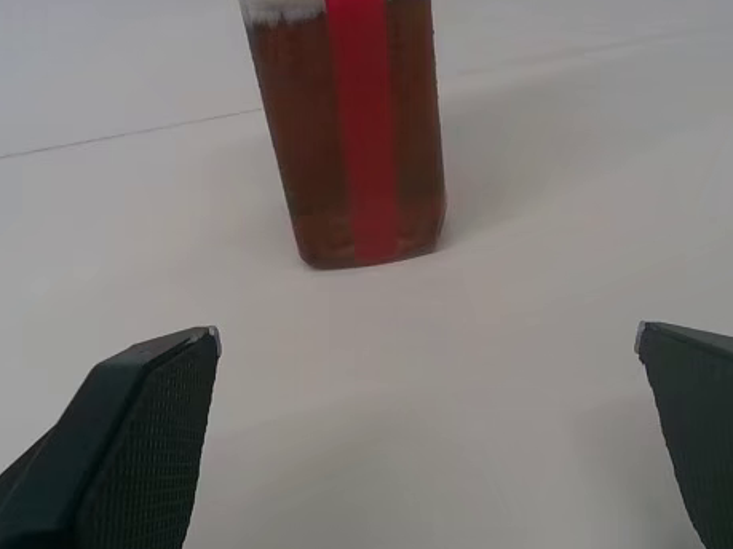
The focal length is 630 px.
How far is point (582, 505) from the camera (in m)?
0.11
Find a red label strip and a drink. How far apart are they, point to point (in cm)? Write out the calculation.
Red label strip: pixel (368, 171), depth ≈ 16.3 cm
Drink: pixel (293, 56), depth ≈ 14.5 cm
Difference across the image ≈ 2.9 cm
Depth difference = 16.3 - 14.5 = 1.8 cm
Total distance = √(difference across the image² + depth difference²) = √(2.9² + 1.8²) = 3.4 cm
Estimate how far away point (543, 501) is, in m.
0.11
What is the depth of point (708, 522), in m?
0.08
